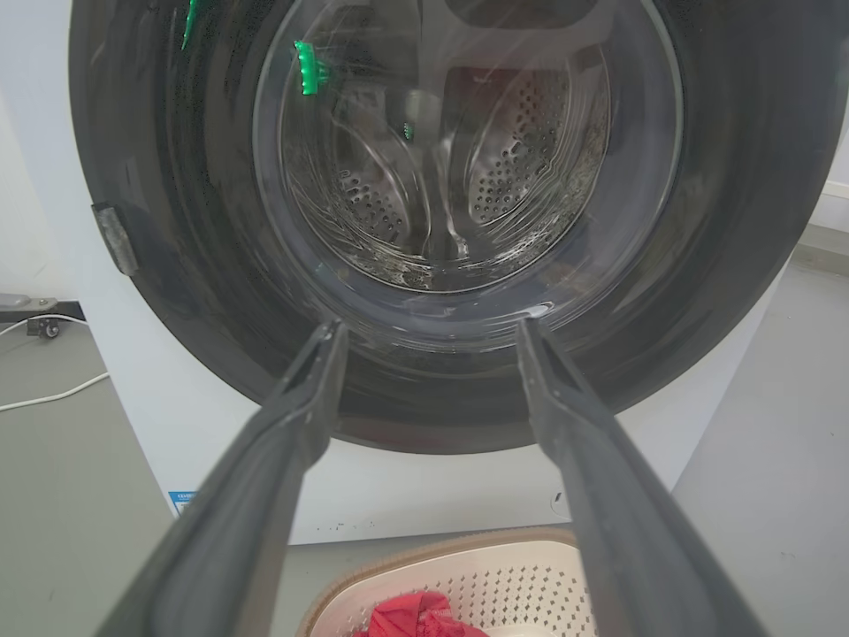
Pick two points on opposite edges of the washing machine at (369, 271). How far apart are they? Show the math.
Physical span ≈ 53.7 cm
Opposite edges: (72, 271), (780, 271)
Span in pixels = 780 - 72 = 708 px
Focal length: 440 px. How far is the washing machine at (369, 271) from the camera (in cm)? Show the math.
Distance from the camera = focal length × physical span / span in pixels = 440 × 53.7 / 708 = 33.4 cm
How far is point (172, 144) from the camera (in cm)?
26.8
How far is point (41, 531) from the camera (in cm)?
56.1
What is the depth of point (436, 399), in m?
0.380
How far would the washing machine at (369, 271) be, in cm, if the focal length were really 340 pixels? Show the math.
Distance from the camera = focal length × physical span / span in pixels = 340 × 53.7 / 708 = 25.8 cm
